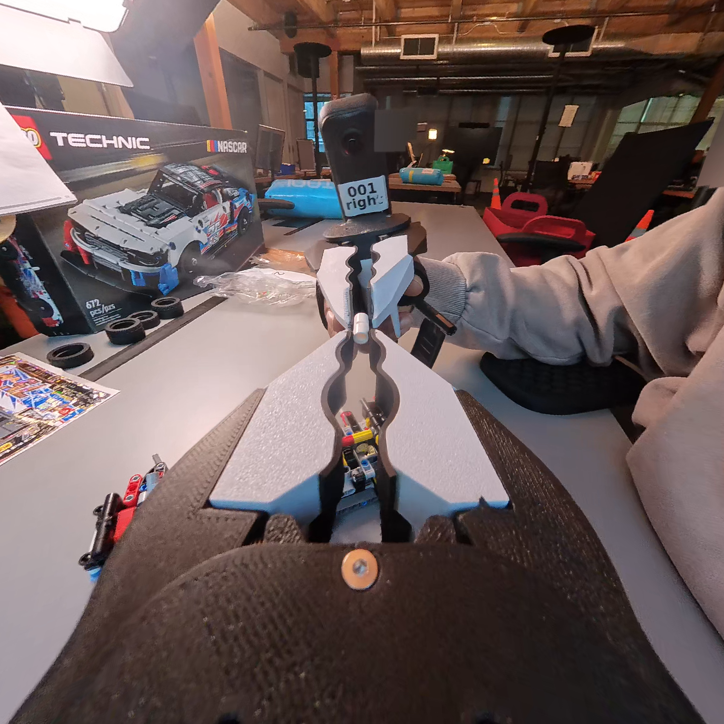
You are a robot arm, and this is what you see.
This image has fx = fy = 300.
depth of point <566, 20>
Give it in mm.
4445 mm.
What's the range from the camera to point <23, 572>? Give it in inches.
7.6 in.
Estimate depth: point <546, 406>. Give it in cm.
32.7 cm.
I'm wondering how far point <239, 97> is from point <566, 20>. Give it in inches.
195.6 in.
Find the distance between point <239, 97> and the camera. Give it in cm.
467.1 cm.
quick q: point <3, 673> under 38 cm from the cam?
Yes.
